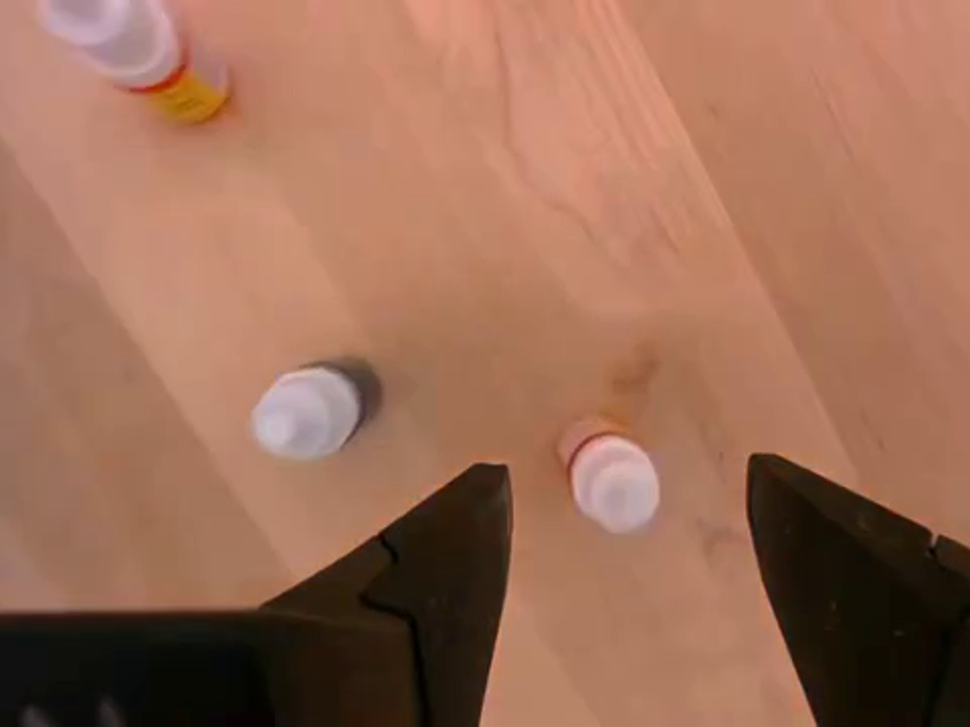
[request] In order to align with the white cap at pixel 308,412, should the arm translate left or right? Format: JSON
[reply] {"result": "left"}
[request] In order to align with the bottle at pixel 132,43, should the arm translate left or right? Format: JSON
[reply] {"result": "left"}
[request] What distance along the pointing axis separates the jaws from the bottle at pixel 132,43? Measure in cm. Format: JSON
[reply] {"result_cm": 2.8}
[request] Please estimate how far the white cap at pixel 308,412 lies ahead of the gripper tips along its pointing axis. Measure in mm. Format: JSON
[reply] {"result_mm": 18}
